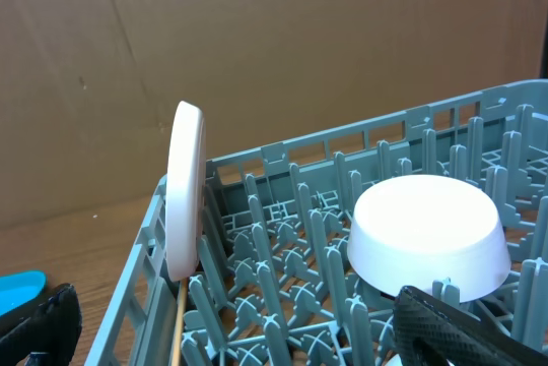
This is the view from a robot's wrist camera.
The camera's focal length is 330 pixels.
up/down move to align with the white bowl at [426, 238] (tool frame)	5.8 centimetres down.
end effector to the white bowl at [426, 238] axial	11.8 centimetres.
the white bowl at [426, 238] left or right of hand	Right.
